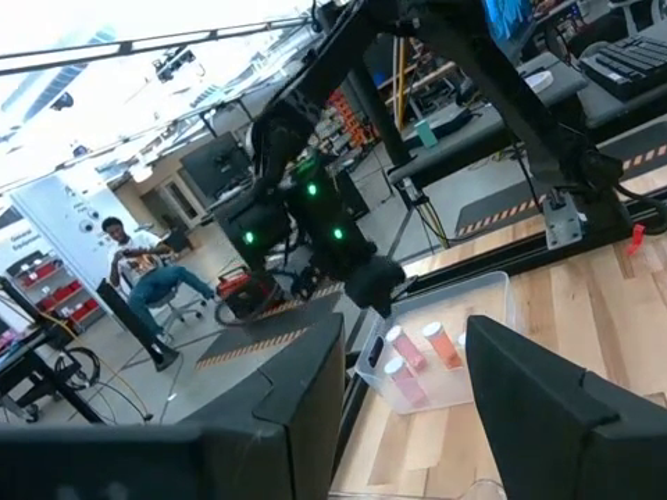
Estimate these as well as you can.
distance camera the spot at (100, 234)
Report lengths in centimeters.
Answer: 511.3 centimeters.
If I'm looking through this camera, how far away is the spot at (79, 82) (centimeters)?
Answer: 500.3 centimeters.
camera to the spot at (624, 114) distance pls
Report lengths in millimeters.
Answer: 828 millimeters.
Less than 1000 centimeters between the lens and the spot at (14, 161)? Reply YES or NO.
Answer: YES.
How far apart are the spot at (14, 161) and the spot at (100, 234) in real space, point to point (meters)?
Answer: 1.136 meters.
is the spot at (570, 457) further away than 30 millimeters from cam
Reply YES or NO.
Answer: YES.
